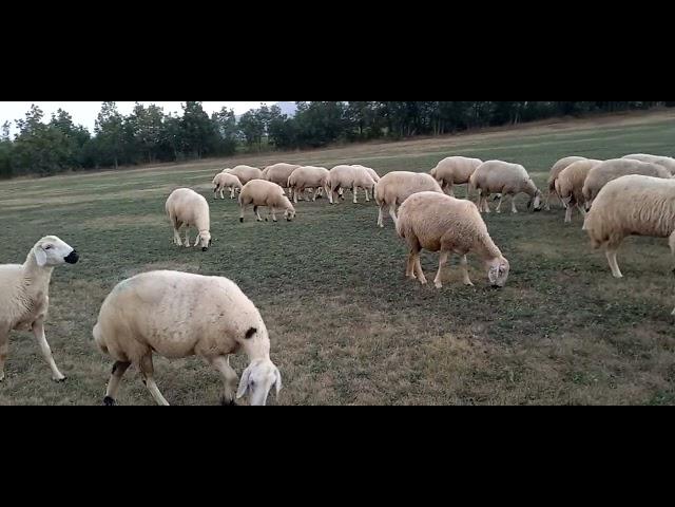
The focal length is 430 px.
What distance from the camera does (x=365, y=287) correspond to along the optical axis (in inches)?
330

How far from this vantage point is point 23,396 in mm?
5238

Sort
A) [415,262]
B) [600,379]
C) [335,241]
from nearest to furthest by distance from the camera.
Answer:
[600,379], [415,262], [335,241]

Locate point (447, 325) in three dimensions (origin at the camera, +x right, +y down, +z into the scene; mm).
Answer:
(1690, 1108, 6566)

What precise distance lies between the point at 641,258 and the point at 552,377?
5.42 meters

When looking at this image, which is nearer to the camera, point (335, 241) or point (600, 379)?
point (600, 379)

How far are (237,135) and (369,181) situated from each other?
40.1 m

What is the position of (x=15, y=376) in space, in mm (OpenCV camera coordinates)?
(-4295, 1638, 5707)

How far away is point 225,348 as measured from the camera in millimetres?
4406

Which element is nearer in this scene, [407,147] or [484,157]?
[484,157]

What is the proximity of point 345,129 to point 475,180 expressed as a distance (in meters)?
39.3

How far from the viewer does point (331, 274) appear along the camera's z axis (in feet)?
30.6

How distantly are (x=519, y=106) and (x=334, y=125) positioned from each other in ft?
67.3

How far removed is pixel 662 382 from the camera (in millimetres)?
4762

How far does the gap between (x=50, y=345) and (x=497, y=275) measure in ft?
24.5

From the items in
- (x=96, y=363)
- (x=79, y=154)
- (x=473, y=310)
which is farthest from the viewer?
(x=79, y=154)

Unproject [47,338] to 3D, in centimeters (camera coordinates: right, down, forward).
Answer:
(-465, 136, 688)

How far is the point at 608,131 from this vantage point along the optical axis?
3622 cm

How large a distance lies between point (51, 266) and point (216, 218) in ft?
37.7

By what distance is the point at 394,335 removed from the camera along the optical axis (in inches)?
250

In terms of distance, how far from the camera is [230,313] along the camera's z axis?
14.4 feet

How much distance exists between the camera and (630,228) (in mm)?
7625

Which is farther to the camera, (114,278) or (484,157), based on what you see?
(484,157)
